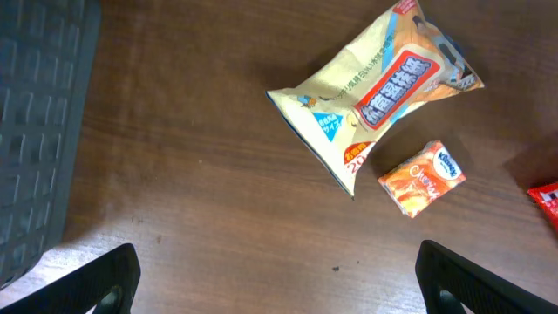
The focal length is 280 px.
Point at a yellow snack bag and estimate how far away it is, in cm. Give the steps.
Pixel: (399, 69)
Edge pixels: (308, 145), (442, 34)
Size in the image = √((442 - 308)² + (145 - 34)²) = 174 px
True size ≈ 18.0 cm
Distance from the camera = focal length · true size / size in the image = 280 · 18.0 / 174 = 29.0 cm
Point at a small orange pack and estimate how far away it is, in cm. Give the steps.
Pixel: (429, 174)
Edge pixels: (394, 199), (451, 158)
Size in the image = √((451 - 394)² + (199 - 158)²) = 70 px
True size ≈ 7.3 cm
Distance from the camera = focal length · true size / size in the image = 280 · 7.3 / 70 = 29.2 cm
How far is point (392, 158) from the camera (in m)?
0.330
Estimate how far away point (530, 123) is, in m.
0.324
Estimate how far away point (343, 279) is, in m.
0.340
